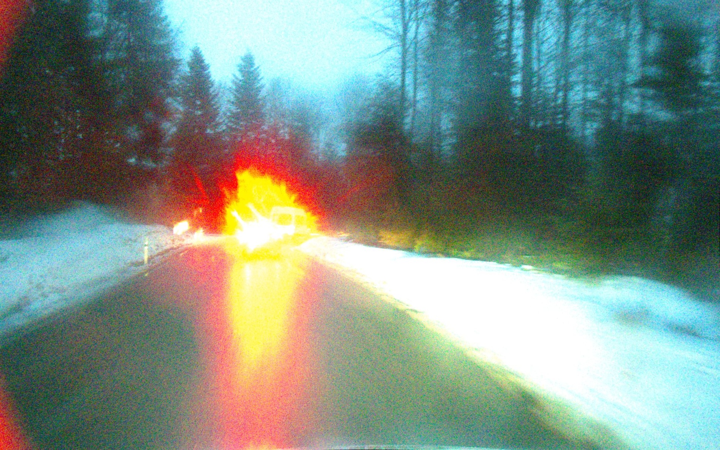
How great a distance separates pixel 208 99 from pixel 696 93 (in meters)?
61.1

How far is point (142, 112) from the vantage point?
1457 inches

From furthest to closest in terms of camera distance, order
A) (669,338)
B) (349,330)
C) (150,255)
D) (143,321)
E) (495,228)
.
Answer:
1. (150,255)
2. (495,228)
3. (143,321)
4. (349,330)
5. (669,338)

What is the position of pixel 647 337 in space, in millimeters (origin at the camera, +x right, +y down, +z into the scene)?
(3394, 1335, 7309)

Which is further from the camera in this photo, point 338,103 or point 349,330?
point 338,103

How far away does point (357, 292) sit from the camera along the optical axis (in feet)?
43.2

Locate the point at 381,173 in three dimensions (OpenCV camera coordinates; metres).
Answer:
(0.87, -2.49, 33.30)

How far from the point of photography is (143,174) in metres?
38.2

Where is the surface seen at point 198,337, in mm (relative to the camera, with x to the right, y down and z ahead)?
(-2185, 1444, 7905)

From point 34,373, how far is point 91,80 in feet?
96.4

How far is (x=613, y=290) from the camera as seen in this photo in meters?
12.3

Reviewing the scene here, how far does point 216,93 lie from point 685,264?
70894 mm

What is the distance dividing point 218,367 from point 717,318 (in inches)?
359

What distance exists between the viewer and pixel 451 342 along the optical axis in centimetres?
781

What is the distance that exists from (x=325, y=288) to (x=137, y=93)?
3160cm

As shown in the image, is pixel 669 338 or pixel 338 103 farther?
pixel 338 103

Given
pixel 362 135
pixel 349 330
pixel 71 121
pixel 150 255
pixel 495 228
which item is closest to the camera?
pixel 349 330

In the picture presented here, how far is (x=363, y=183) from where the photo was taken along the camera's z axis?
33483 mm

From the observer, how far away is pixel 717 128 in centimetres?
3096

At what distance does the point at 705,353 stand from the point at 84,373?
6550 mm

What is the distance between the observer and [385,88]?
3414 cm

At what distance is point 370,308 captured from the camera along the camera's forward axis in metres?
10.8

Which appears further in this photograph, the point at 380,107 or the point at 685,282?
the point at 380,107
